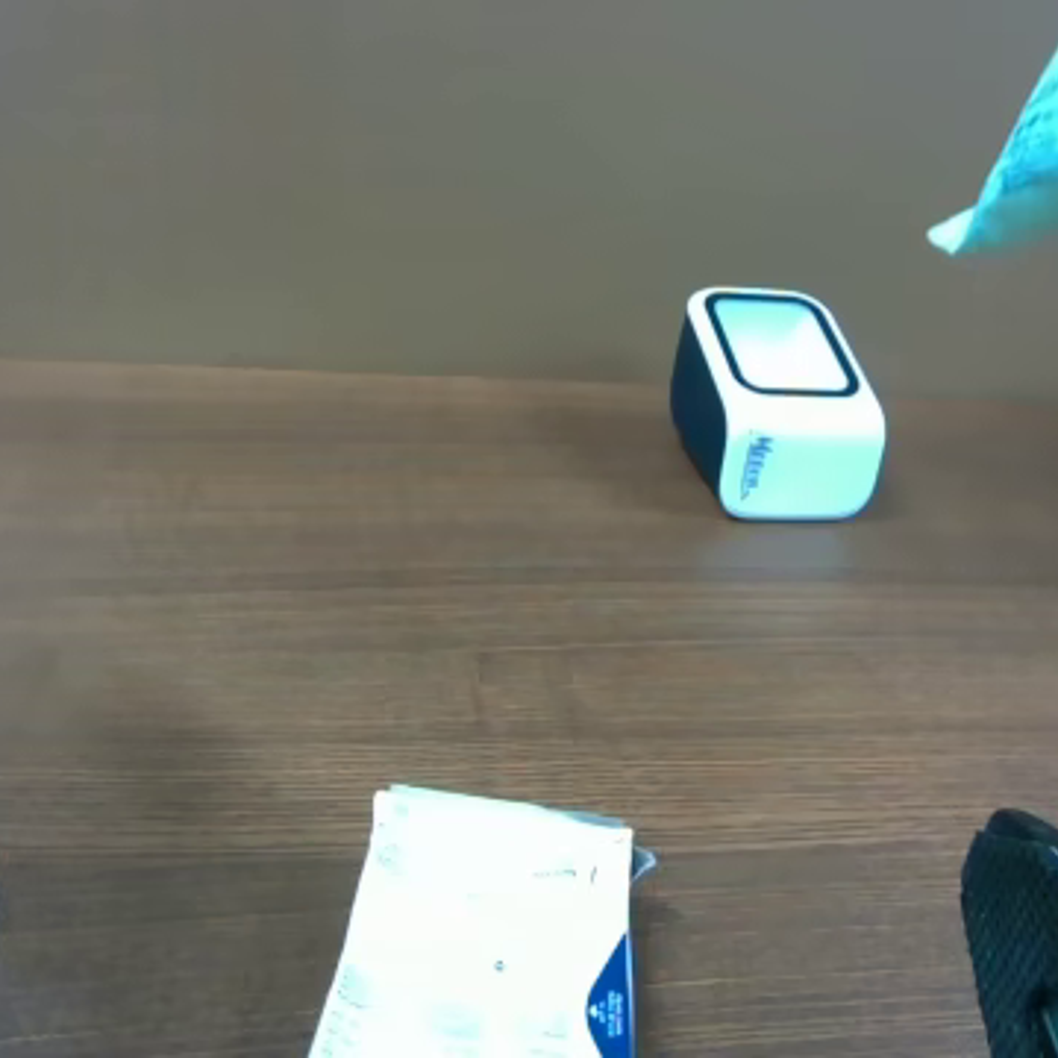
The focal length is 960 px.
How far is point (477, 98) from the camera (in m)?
0.54
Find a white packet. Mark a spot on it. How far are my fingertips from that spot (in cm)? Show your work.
Where the fingertips would meet: pixel (471, 869), depth: about 9.5 cm
White packet: pixel (495, 927), depth: about 25.4 cm
Forward = object depth - fingertip depth = 25.4 - 9.5 = 15.9 cm
Right of the fingertips: about 0.5 cm
Down from the fingertips: about 7.2 cm
Straight-line distance = sqrt(forward^2 + right^2 + down^2) = sqrt(15.9^2 + 0.5^2 + 7.2^2) = 17.5 cm
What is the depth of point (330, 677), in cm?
37.2
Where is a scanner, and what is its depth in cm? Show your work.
Pixel: (780, 404)
Edges: (671, 405), (880, 405)
Apparent size = 880 - 671 = 209 px
True size: about 11.3 cm
Depth = focal length * true size / apparent size = 960 * 11.3 / 209 = 51.9 cm
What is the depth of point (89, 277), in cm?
56.9
